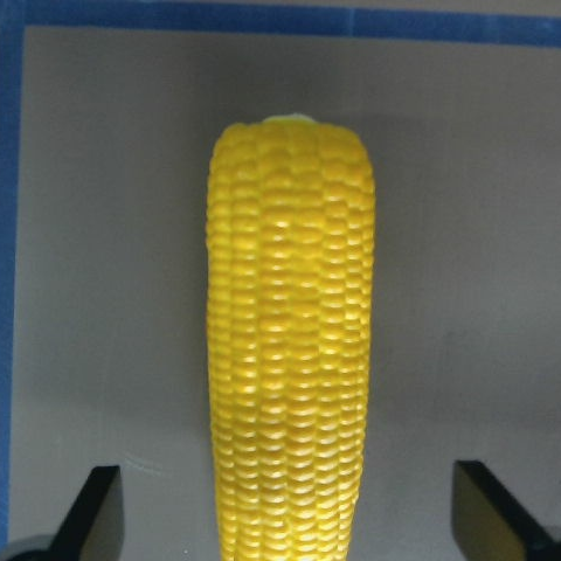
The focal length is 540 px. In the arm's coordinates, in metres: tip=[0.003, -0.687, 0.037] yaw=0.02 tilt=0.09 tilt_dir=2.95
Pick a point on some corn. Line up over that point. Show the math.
Corn: at (290, 224)
Going straight down, the gripper lands at: (282, 476)
Error right in the picture ≈ 0.002 m
Error up in the picture ≈ 0.074 m
Picture right, in the arm's axes = (cos(yaw), sin(yaw)) = (cos(0.02), sin(0.02)) = (1.000, 0.020)
Picture up, in the arm's axes = (-sin(yaw), cos(yaw)) = (-0.020, 1.000)
Move = error right × picture right + error up × picture up = 0.002 × (1.000, 0.020) + 0.074 × (-0.020, 1.000) = (0.001, 0.074) m
Goal = tip + move = (0.003, -0.687) + (0.001, 0.074) = (0.004, -0.613) m
Distance to move = √(0.001² + 0.074²) = 0.074 m
Lined up before the move (within 0.02 m)? 0.074 ≥ 0.02, so no
